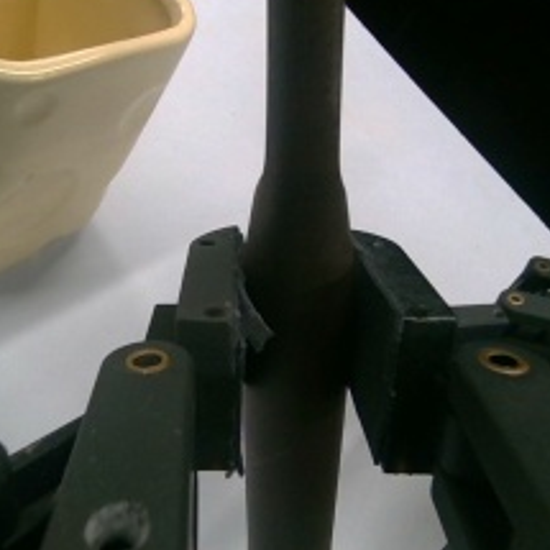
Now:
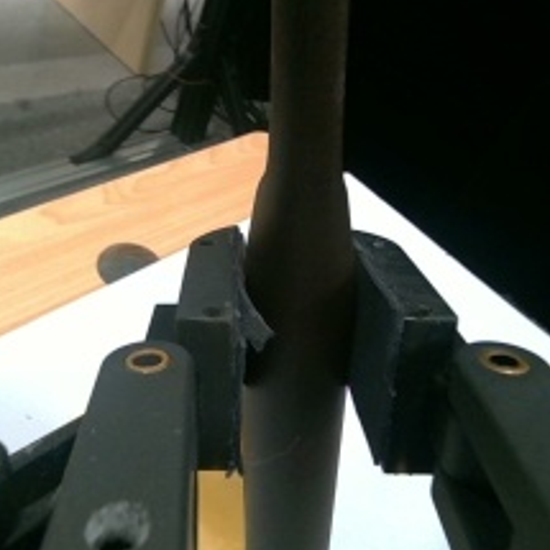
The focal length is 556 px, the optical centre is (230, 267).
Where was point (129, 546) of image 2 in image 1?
on the gripper
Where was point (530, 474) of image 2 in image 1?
on the gripper
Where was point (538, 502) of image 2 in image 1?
on the gripper
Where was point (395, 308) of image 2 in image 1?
on the gripper
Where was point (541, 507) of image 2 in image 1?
on the gripper
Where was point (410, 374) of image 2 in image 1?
on the gripper
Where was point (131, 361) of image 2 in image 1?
on the gripper
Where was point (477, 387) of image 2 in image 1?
on the gripper
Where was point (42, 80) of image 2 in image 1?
out of view
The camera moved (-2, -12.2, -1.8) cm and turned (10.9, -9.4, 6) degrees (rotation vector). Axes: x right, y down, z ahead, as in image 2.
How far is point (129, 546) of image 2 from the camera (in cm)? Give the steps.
Same point in image 1: it moves with the camera, so can't triangulate
Depth: about 5.1 cm
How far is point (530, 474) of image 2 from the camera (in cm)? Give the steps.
Same point in image 1: it moves with the camera, so can't triangulate
Depth: about 5.4 cm
